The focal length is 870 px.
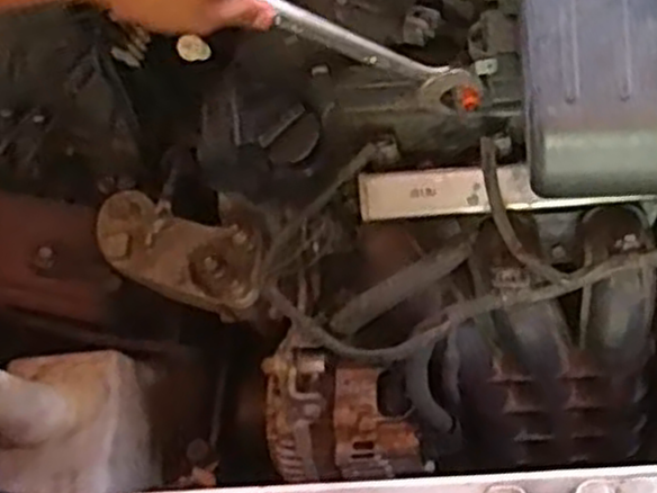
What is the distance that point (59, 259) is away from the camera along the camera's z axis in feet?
2.59

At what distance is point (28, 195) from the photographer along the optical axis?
0.81 m

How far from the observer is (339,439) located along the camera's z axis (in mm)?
654

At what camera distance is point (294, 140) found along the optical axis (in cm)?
61.4

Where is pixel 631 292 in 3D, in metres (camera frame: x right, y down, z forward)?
(0.205, 0.031, 0.566)

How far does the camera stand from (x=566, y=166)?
1.616ft

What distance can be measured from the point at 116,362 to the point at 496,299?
12.64 inches

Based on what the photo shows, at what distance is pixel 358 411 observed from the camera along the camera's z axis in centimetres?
65.5

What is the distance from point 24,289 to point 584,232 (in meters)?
0.47

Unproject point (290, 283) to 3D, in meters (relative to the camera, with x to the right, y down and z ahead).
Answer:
(-0.026, 0.027, 0.672)

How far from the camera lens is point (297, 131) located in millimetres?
612

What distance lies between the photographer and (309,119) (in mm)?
611

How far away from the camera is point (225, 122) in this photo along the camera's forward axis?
0.67 m

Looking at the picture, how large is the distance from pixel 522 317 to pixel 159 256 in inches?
11.19

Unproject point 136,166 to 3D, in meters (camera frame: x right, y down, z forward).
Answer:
(-0.171, -0.074, 0.853)
